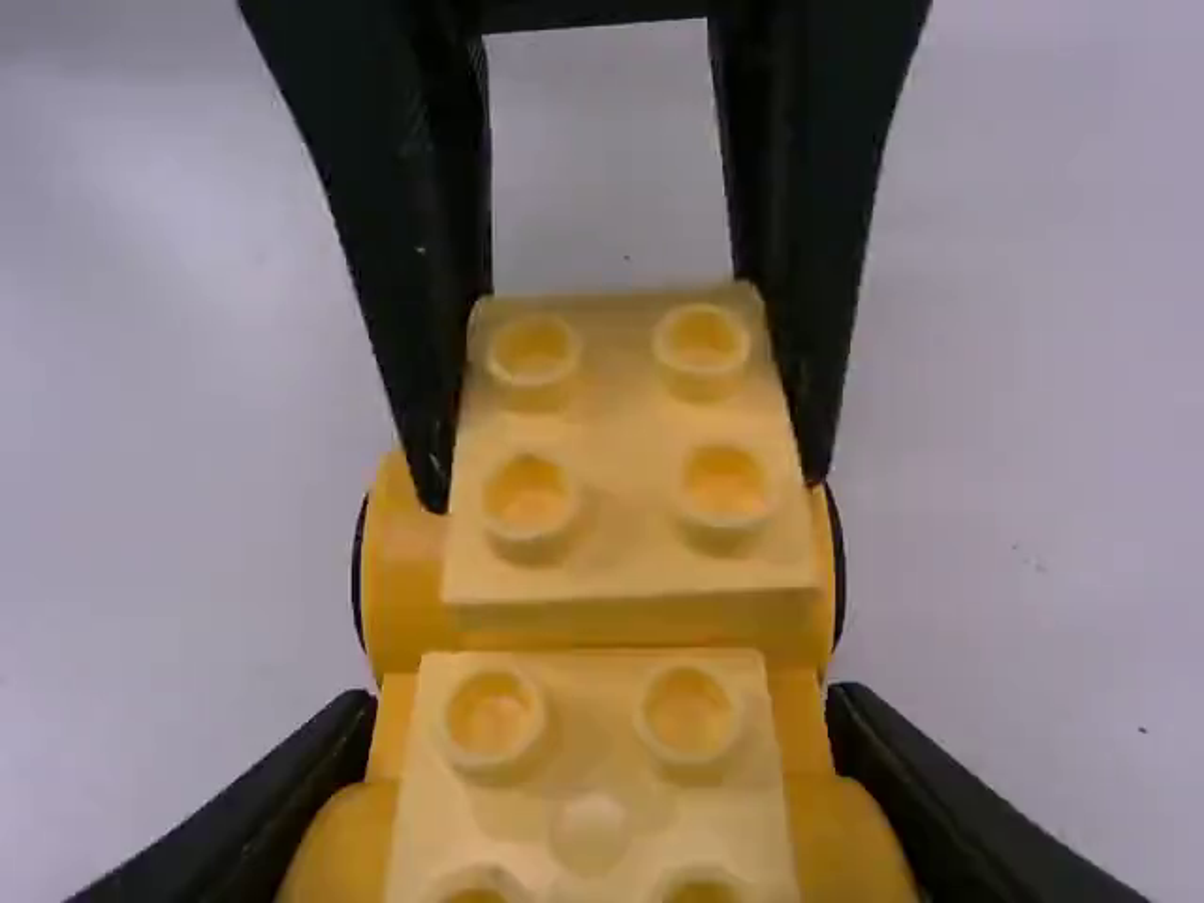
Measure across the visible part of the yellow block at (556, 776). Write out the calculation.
Actual size ≈ 3.0 cm
Edges: (405, 776), (779, 776)
Size in pixels = 779 − 405 = 374 px
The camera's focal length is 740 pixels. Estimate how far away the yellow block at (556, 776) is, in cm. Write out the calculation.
Distance = focal length × actual size / size in pixels = 740 × 3.0 / 374 = 5.9 cm
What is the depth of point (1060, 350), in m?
0.140
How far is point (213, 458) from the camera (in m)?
0.132
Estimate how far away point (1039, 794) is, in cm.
9.3
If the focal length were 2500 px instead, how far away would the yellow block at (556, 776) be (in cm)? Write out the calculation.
Distance = focal length × actual size / size in pixels = 2500 × 3.0 / 374 = 20.1 cm
